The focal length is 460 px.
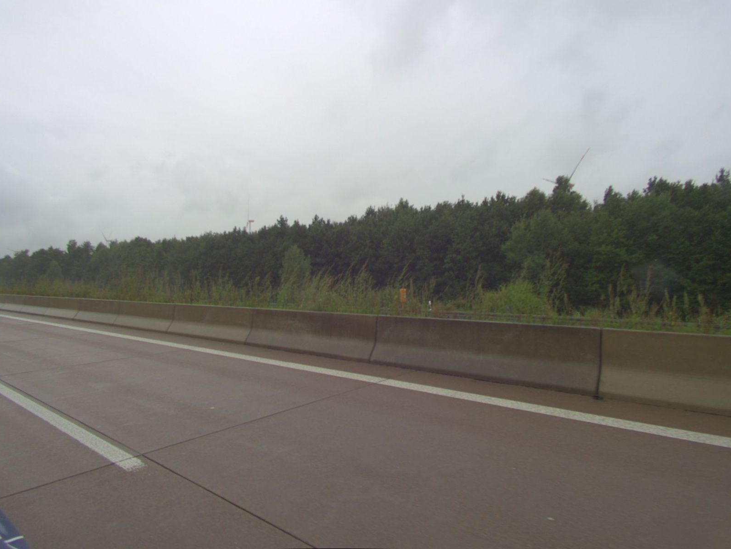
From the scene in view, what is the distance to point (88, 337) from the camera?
11751mm

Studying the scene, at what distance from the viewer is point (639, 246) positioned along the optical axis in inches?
1892

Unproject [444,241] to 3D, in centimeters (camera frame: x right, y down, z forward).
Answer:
(1034, -421, 6047)

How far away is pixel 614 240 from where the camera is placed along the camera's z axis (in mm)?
47495

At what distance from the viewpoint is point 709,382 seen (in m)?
5.19

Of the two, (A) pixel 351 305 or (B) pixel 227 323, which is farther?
(B) pixel 227 323

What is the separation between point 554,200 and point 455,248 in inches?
677

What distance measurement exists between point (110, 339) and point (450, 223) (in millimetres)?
52661

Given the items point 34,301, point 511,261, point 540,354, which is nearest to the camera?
point 540,354

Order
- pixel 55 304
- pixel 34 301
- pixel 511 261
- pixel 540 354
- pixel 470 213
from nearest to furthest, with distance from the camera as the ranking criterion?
pixel 540 354 < pixel 55 304 < pixel 34 301 < pixel 511 261 < pixel 470 213

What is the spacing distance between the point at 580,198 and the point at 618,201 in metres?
15.9

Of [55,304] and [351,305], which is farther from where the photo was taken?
[55,304]

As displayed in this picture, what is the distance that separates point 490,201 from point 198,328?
65487 millimetres

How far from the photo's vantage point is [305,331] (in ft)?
29.8

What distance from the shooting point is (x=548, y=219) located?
173 ft

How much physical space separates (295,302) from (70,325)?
932cm

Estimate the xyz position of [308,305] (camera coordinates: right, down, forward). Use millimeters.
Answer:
(-1421, 739, 11206)

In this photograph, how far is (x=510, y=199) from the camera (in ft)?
231

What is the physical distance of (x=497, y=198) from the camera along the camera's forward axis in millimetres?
70538

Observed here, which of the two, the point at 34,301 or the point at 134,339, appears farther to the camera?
the point at 34,301

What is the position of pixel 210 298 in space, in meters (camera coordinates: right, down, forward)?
(-4.09, 0.62, 11.83)

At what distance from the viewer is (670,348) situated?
545 cm

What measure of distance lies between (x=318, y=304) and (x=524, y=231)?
151 ft
